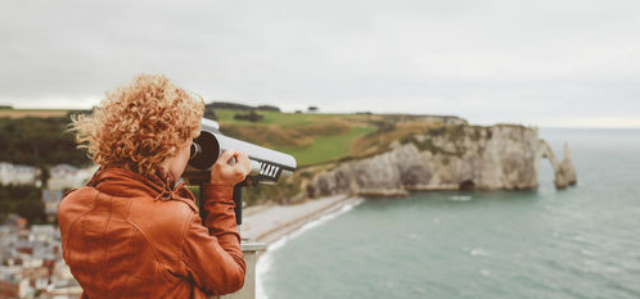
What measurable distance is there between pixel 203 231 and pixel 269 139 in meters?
67.1

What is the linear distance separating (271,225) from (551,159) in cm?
4843

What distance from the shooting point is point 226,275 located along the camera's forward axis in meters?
1.27

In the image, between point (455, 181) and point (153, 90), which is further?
point (455, 181)

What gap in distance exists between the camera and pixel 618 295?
2354cm

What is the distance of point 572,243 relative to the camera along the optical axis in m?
35.6

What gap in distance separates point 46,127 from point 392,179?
4940cm

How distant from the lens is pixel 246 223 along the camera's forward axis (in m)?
40.5

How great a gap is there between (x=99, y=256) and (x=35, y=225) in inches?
2006

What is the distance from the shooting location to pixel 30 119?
217ft

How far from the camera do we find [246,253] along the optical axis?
1844 mm

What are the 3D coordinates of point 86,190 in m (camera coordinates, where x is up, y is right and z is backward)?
(-0.11, -0.61, -1.21)

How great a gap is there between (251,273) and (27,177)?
68.7 metres

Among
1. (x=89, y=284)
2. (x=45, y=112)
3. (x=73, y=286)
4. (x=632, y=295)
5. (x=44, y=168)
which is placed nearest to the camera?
(x=89, y=284)

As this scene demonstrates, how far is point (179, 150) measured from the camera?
1314 millimetres

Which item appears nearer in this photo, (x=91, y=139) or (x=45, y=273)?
(x=91, y=139)

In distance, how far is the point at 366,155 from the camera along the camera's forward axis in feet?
202

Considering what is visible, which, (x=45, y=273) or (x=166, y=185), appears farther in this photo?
(x=45, y=273)

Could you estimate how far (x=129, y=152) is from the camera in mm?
1239

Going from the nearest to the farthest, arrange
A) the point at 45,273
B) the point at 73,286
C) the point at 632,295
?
the point at 73,286
the point at 632,295
the point at 45,273

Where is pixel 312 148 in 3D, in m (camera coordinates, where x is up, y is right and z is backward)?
(0.18, -1.07, -71.09)

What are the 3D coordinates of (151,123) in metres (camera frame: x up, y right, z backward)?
(0.07, -0.47, -1.26)

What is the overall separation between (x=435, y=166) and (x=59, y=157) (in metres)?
52.7
